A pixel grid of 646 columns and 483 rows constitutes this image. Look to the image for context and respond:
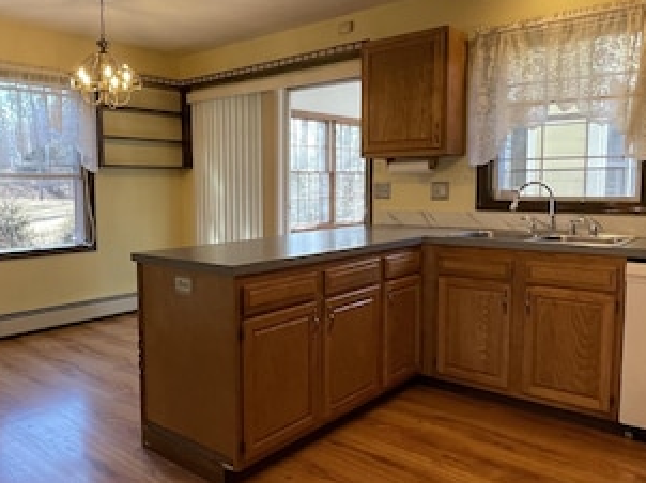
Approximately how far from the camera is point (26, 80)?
4.25 metres

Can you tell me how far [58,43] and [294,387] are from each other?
3.59 m

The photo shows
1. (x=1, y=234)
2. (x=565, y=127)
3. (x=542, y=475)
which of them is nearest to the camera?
(x=542, y=475)

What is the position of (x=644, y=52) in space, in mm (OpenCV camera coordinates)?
(1626, -977, 3224)

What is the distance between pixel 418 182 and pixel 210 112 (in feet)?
7.27

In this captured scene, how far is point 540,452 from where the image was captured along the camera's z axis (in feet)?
9.10

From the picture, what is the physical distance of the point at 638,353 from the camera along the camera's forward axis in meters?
2.87

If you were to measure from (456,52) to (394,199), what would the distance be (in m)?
1.08

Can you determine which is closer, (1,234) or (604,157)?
(604,157)

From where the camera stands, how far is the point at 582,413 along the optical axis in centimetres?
306

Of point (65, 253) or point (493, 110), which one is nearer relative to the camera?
point (493, 110)

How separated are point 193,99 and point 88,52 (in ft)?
3.44

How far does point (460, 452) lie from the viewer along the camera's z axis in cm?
273

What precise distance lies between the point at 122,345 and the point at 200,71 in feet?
8.88

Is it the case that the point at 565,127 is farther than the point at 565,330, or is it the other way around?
the point at 565,127

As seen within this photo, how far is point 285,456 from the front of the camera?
2.59 metres

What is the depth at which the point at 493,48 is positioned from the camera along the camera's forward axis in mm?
3703

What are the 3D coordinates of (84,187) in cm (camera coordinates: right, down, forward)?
(-210, -48, 484)

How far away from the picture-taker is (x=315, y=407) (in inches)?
106

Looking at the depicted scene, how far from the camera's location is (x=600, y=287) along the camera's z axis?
9.69 ft

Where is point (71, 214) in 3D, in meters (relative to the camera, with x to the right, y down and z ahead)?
(-2.21, -0.23, 4.82)

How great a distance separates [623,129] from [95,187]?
392cm

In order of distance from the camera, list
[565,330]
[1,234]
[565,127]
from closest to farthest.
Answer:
[565,330], [565,127], [1,234]
